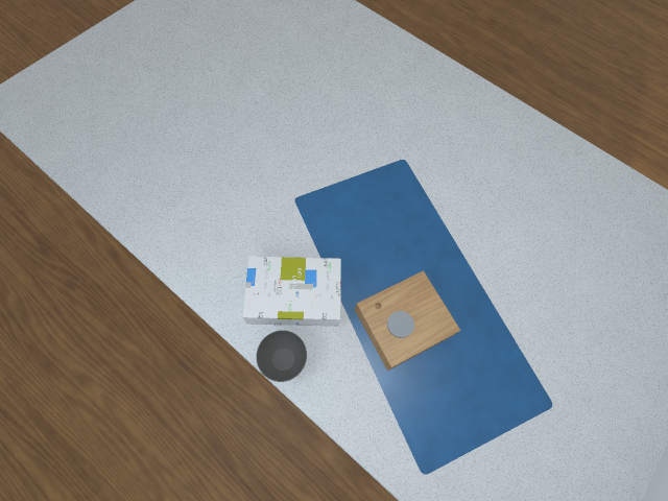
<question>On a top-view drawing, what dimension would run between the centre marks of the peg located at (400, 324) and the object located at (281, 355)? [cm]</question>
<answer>24 centimeters.</answer>
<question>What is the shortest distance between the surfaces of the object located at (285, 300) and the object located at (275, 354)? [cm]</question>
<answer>2 centimeters.</answer>
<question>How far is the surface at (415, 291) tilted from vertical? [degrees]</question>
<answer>90 degrees.</answer>
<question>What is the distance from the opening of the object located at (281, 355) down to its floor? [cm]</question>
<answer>5 centimeters.</answer>
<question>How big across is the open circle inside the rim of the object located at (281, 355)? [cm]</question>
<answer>9 centimeters.</answer>
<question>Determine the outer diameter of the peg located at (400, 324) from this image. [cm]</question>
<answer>5 centimeters.</answer>
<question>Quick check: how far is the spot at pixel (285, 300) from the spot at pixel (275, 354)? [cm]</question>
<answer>11 centimeters.</answer>
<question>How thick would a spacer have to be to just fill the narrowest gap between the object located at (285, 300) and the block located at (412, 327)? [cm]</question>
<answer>3 centimeters.</answer>
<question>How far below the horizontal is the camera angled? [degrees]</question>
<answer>67 degrees.</answer>
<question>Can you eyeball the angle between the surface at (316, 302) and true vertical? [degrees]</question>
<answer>90 degrees.</answer>
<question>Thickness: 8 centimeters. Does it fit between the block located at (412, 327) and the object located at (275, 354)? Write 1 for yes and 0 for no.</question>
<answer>1</answer>
